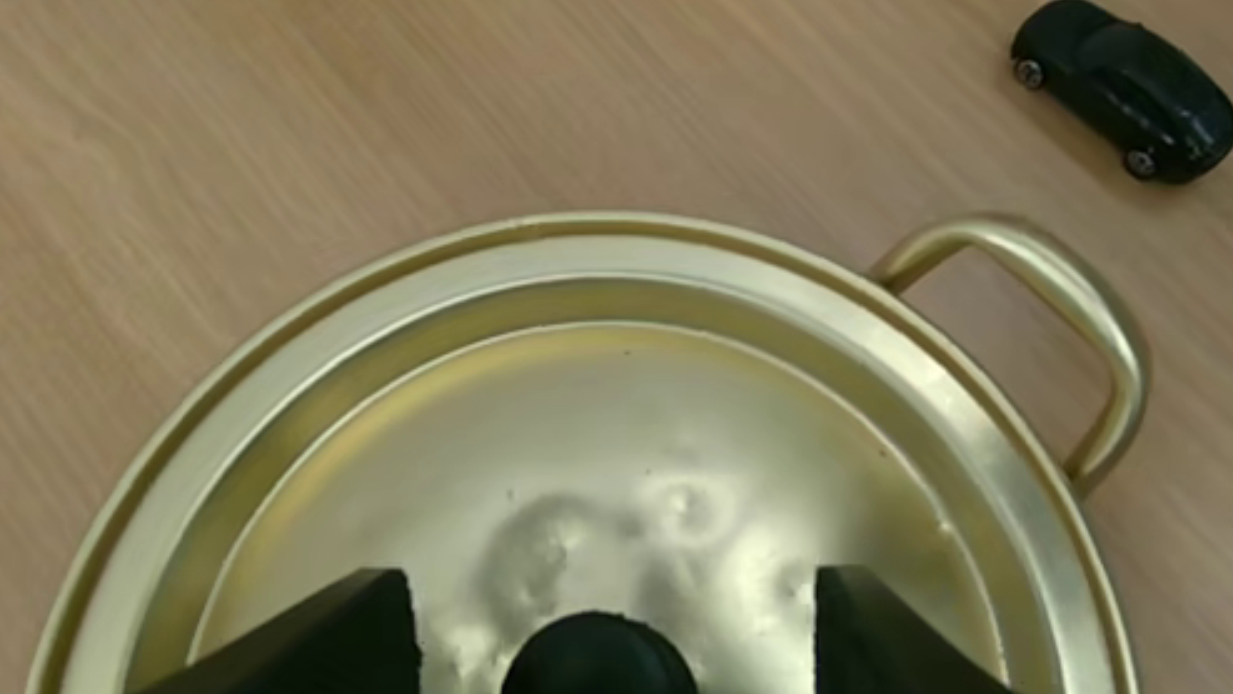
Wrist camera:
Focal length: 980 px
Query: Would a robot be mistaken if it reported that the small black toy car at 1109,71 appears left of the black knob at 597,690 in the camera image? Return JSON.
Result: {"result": "yes"}
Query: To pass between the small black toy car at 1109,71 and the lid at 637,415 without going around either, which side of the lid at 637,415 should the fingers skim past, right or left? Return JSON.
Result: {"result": "right"}
